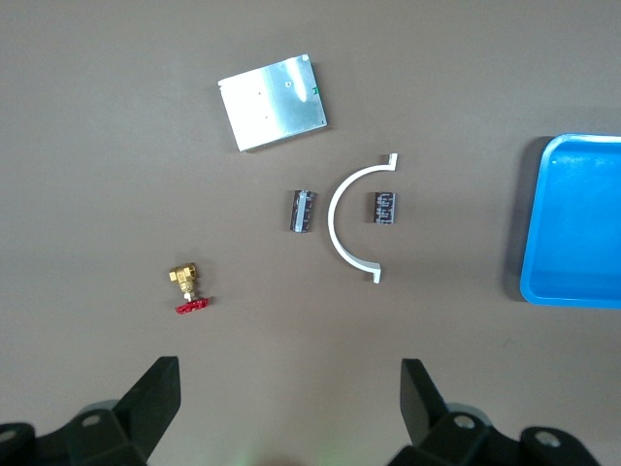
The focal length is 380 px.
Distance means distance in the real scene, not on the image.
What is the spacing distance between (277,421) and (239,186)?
41.7cm

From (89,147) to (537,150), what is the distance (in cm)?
68.6

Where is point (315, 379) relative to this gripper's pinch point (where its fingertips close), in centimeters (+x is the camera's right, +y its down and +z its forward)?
(1.4, 18.3, 48.5)

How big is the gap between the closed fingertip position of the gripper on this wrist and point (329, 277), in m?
0.450

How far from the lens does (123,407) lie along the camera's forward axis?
0.380 feet

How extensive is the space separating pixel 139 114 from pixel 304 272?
34.9cm

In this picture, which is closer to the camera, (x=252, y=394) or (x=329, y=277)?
(x=329, y=277)

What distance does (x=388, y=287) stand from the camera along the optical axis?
616 millimetres

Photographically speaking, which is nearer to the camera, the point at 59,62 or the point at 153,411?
the point at 153,411

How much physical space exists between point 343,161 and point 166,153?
0.271 meters

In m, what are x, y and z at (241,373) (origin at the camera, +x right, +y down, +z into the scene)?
(-0.125, 0.234, 0.646)

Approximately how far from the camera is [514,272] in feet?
2.006

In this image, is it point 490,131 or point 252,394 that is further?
point 252,394

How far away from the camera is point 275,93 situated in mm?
521

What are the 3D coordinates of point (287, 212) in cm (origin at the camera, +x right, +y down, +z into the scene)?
(-4.1, -3.9, 59.2)

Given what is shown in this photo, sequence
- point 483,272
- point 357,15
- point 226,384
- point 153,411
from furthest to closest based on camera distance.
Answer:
point 226,384, point 483,272, point 357,15, point 153,411

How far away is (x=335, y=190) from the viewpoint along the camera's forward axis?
0.586 metres

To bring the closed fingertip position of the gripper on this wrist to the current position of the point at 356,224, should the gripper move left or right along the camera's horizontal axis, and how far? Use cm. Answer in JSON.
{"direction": "right", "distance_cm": 7.8}

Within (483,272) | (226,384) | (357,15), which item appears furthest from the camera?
(226,384)

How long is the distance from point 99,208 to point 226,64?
0.298 meters

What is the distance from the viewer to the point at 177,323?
62.8cm

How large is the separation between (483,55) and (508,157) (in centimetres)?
15.5

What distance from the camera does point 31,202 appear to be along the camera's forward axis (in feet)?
1.922

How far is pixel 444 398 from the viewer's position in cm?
65.7

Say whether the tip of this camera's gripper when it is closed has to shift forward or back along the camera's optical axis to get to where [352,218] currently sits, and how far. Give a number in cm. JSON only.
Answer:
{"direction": "forward", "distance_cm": 43.0}

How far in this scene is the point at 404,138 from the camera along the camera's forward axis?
22.45 inches

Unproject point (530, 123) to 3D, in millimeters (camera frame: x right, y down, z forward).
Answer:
(329, -172, 566)
